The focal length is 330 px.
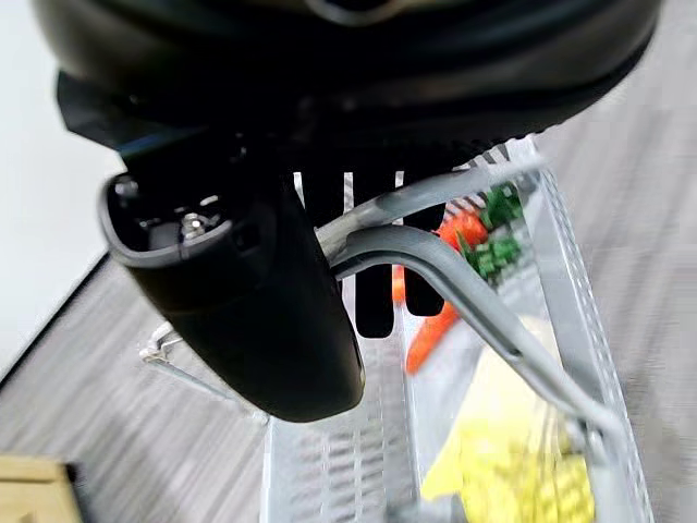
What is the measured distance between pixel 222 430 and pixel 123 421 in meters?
0.492

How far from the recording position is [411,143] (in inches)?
2.44

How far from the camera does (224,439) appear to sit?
0.861 m

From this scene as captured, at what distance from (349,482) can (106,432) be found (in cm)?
122.0

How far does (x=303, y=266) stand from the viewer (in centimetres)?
6.0

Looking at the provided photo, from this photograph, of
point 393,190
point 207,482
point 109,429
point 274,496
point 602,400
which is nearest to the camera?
point 393,190

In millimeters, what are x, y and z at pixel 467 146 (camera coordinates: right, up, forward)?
(25, 26, 68)

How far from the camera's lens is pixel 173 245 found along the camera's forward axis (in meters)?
0.051

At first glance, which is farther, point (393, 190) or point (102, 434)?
point (102, 434)

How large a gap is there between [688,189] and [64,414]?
6.751 feet

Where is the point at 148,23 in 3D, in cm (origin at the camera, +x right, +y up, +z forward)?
(-2.4, 3.1, 4.0)

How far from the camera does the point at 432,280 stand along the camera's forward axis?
0.091m

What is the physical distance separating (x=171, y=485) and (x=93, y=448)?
47.1cm

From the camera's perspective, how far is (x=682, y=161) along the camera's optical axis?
0.632 m

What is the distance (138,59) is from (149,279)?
0.101 ft

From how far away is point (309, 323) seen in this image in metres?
0.065

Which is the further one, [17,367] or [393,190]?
[17,367]

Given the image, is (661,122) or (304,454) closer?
(304,454)

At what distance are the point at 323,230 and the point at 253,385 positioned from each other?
0.149 ft

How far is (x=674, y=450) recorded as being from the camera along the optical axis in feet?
1.465

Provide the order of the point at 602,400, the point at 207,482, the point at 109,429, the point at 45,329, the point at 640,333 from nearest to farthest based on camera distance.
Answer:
1. the point at 602,400
2. the point at 640,333
3. the point at 207,482
4. the point at 109,429
5. the point at 45,329

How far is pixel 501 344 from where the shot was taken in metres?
0.120

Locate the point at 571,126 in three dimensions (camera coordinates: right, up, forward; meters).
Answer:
(0.555, 0.359, 0.808)
